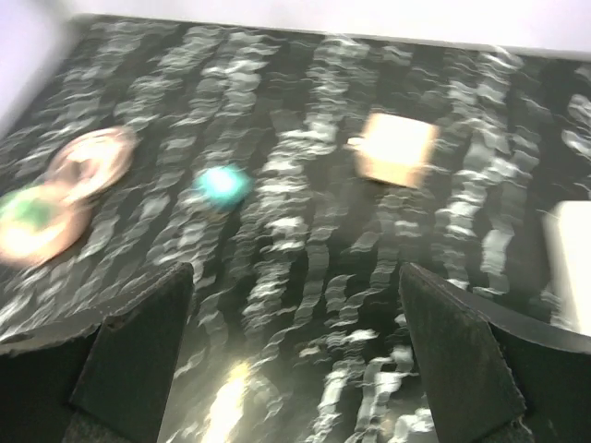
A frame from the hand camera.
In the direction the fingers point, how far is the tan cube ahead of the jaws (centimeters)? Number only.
22.5
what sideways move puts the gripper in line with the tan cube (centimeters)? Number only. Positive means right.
10.1
